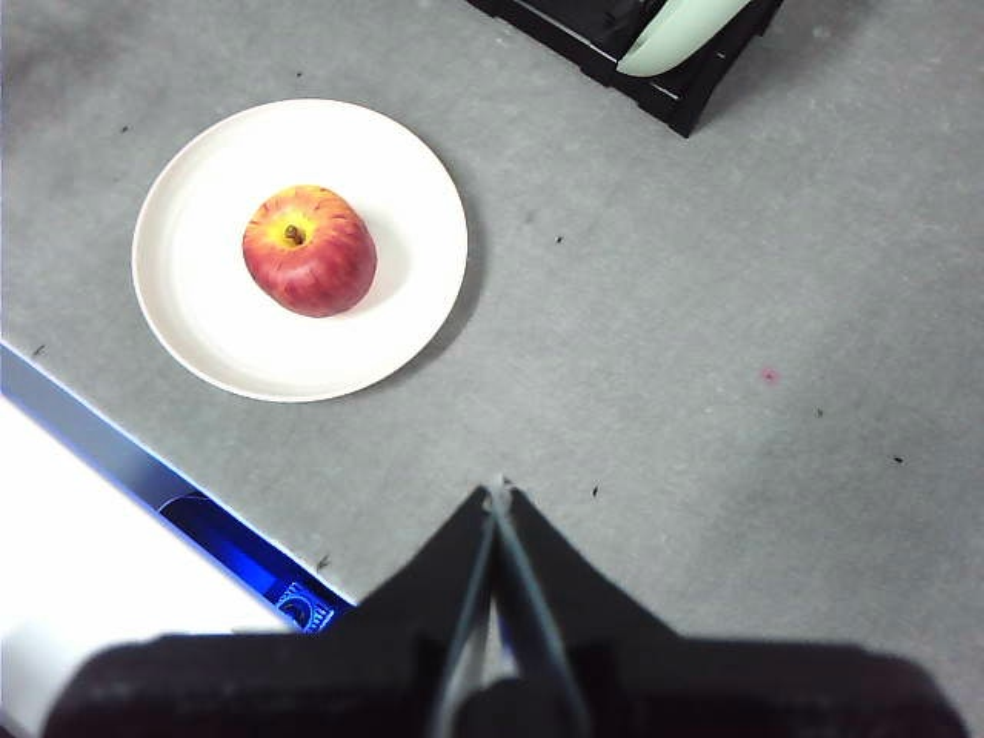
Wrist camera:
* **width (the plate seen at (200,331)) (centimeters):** 20.2
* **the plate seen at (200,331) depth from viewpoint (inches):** 16.4
